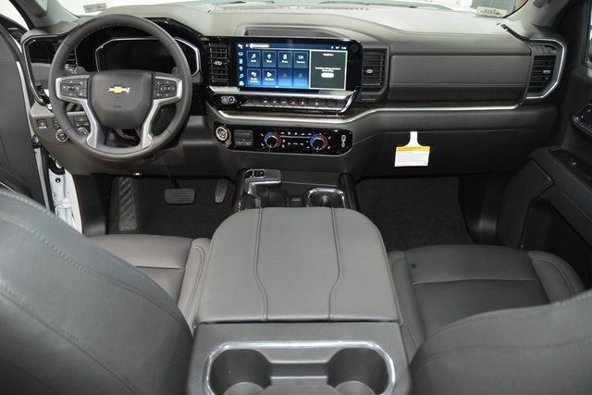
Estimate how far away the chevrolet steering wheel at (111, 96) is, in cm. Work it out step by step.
Endpoints: (120, 13), (120, 161)
Actual size ≈ 39.9 cm
Size in the image = 161 − 13 = 148 px
Focal length ≈ 440 px
Distance from the camera = focal length × actual size ÷ size in the image = 440 × 39.9 ÷ 148 = 118.6 cm
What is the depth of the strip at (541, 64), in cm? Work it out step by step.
Endpoints: (532, 26), (532, 100)
Actual size ≈ 22.6 cm
Size in the image = 100 − 26 = 74 px
Distance from the camera = focal length × actual size ÷ size in the image = 440 × 22.6 ÷ 74 = 134.4 cm
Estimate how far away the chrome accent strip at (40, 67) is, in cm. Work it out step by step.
Endpoints: (45, 35), (45, 106)
Actual size ≈ 21.0 cm
Size in the image = 106 − 35 = 71 px
Distance from the camera = focal length × actual size ÷ size in the image = 440 × 21.0 ÷ 71 = 130.1 cm
